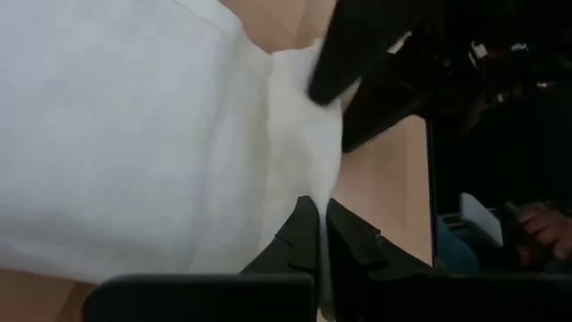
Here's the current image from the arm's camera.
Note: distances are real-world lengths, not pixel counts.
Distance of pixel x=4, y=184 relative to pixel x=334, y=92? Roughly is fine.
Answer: 11 centimetres
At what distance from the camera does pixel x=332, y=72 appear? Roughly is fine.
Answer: 12 centimetres
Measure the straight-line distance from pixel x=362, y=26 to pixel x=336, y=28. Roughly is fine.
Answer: 1 centimetre
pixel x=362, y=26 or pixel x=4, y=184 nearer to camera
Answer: pixel x=4, y=184
